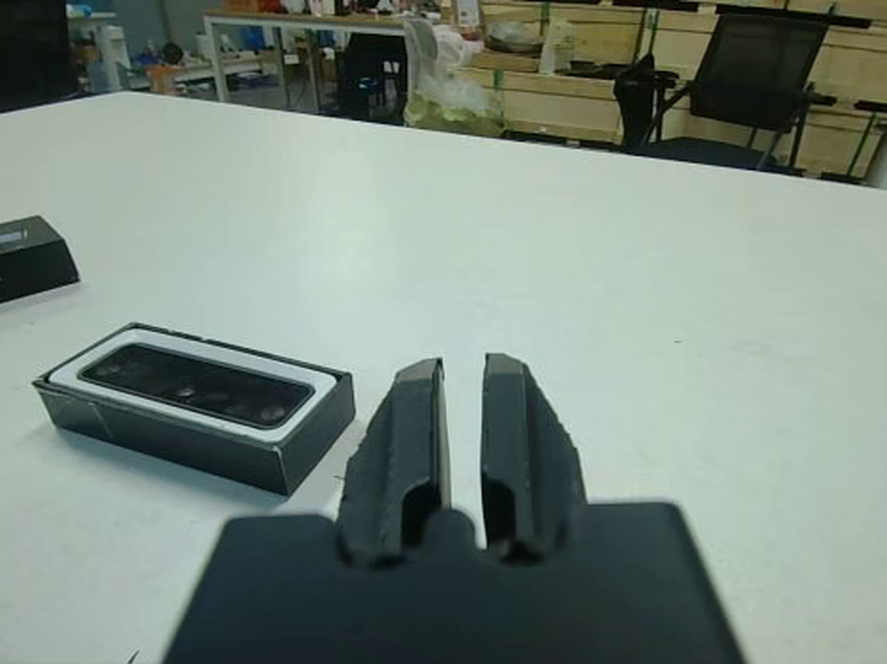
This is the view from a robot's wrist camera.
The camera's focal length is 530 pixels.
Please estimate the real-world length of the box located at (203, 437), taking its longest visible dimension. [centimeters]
It measures roughly 10.8 cm.
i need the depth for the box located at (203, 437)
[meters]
Its depth is about 0.178 m.
